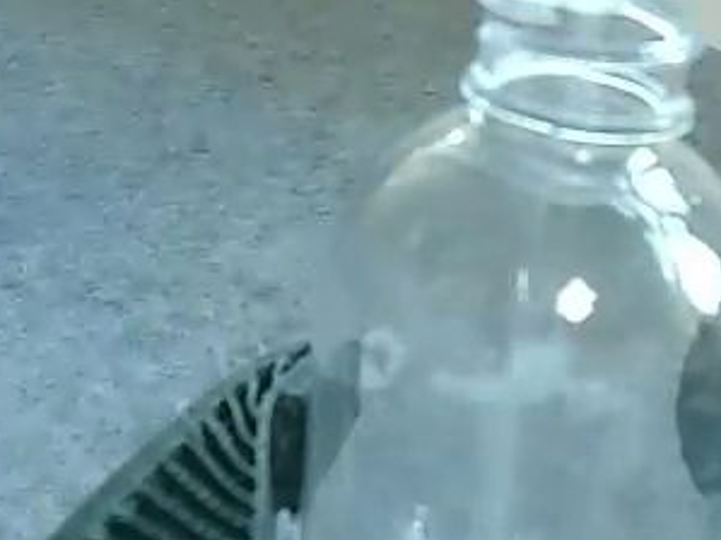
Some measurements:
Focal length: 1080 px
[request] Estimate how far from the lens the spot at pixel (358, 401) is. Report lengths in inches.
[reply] Its depth is about 4.0 in.
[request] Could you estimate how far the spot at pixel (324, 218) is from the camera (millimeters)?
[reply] The spot at pixel (324, 218) sits about 380 mm away.
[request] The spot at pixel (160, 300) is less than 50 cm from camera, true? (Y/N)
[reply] Y
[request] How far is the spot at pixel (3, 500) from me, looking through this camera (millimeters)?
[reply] Roughly 286 mm.
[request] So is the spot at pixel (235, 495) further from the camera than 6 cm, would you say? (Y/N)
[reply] Y
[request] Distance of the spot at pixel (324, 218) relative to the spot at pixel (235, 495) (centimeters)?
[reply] They're about 28.5 cm apart.
